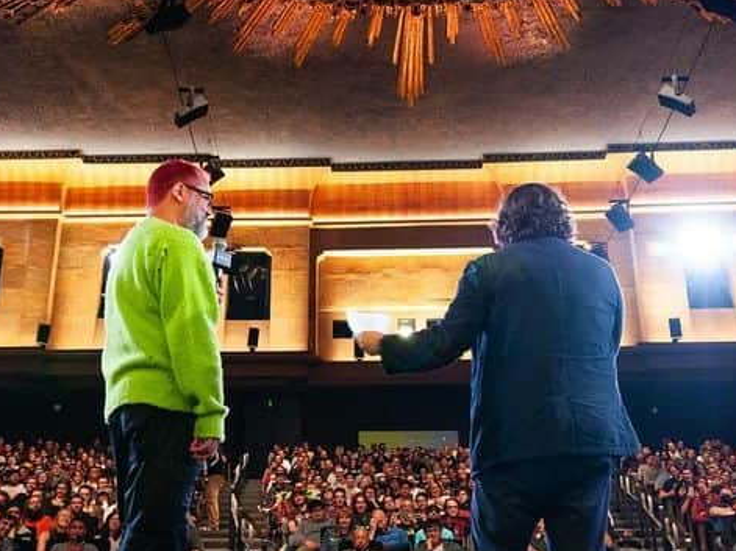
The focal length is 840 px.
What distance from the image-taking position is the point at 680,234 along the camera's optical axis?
16.8 meters

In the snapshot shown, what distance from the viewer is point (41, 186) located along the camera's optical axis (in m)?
17.0

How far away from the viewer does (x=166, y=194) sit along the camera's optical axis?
2718 mm

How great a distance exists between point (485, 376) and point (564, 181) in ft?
50.3

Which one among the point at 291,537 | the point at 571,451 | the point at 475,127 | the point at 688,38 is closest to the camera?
the point at 571,451

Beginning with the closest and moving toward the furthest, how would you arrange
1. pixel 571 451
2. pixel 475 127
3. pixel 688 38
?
pixel 571 451, pixel 688 38, pixel 475 127

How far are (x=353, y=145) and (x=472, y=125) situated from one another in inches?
94.7

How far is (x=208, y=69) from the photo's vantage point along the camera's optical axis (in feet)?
44.8

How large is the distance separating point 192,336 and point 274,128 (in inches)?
545

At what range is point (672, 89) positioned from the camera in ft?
37.2

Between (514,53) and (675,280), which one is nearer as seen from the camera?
(514,53)

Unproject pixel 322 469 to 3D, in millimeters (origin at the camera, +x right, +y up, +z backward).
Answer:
(-777, -3271, -14274)

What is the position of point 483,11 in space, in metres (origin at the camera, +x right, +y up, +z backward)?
(1.53, 3.53, -11.25)

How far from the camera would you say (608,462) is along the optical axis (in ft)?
7.45

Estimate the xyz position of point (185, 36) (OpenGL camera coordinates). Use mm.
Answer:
(-2756, 3596, -12588)

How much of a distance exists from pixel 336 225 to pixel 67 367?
6009 mm

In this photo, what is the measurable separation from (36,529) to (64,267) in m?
8.72

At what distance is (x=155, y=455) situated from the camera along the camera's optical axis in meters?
2.41

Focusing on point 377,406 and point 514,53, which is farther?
point 377,406

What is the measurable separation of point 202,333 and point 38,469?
41.7 feet

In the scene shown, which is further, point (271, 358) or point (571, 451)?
point (271, 358)

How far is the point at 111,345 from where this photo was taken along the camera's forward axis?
260cm

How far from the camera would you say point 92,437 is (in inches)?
663
